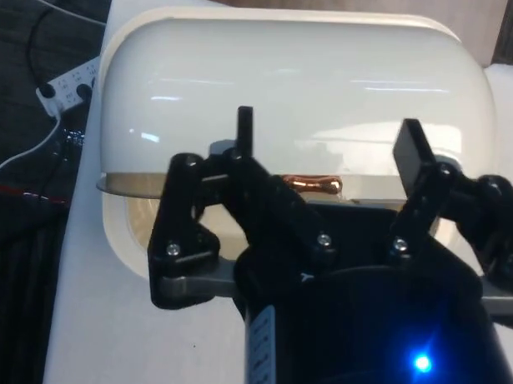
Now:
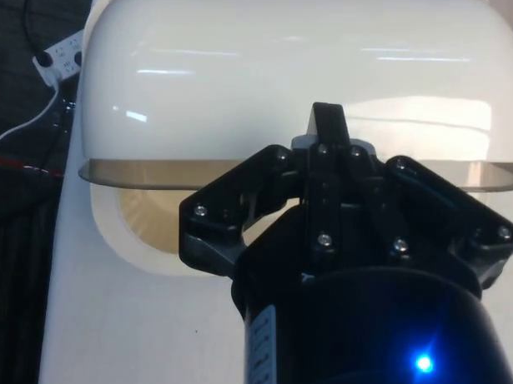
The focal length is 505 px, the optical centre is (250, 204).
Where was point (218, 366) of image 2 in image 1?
[214, 381]
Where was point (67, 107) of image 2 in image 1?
[68, 136]
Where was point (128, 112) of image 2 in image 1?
[142, 134]
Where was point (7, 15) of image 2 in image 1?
[13, 48]
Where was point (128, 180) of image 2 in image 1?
[142, 192]
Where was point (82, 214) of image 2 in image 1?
[87, 233]
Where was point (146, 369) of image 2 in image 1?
out of view
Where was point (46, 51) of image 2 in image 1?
[49, 83]
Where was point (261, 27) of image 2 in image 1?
[260, 61]
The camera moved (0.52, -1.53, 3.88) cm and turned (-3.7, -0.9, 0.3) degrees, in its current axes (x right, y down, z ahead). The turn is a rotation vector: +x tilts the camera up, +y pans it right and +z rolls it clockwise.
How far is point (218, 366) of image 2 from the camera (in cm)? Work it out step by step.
In image 1: (214, 381)
Lens distortion: small
Without the rotation = (214, 381) rotated by (3.7, 0.9, -0.3) degrees = (223, 345)
Parallax in y = 345 - 366 = -21 px
Pixels from centre = 345 - 204 = 141 px
Depth = (focal length * move down - pixels from centre * move ahead) / parallax = (505 * (-1.53) - 141 * 3.88) / (-21) = (-772.65 - 547.08) / (-21) = -1319.73 / (-21) = 62.8 cm
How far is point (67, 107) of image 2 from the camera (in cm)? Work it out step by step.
In image 1: (68, 136)
Lens distortion: small
Without the rotation = (68, 136) rotated by (3.7, 0.9, -0.3) degrees = (75, 104)
Parallax in x = 75 - 67 = 8 px, too small to triangulate
Depth by eye ≈ 135.7 cm
